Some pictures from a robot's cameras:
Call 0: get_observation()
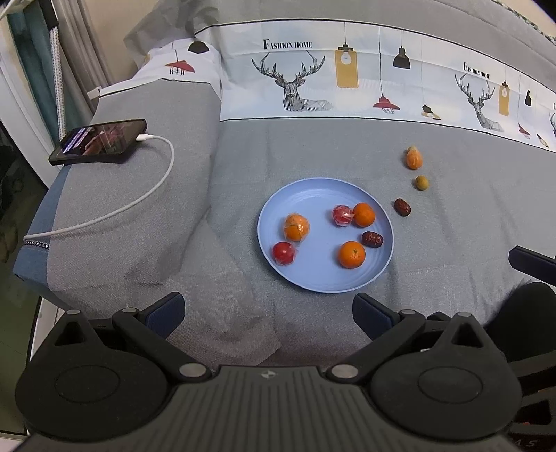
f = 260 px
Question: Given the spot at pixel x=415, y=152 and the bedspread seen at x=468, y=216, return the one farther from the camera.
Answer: spot at pixel x=415, y=152

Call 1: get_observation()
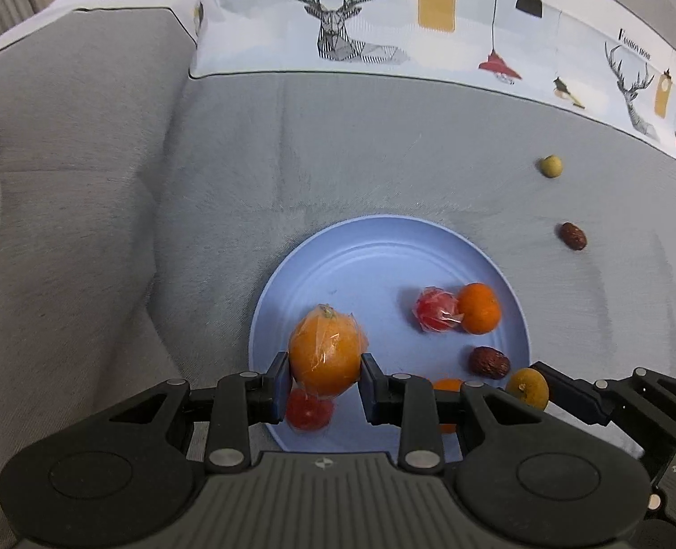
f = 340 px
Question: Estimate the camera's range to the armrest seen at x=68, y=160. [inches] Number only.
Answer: 5.4

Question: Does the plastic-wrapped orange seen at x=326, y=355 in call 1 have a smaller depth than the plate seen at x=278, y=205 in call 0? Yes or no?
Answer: yes

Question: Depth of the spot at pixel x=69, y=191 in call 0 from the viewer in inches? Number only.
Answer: 9.5

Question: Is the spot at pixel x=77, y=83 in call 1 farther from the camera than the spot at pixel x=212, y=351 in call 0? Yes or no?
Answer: no

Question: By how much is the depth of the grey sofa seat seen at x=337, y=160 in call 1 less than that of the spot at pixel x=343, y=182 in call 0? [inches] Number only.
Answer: 4.4

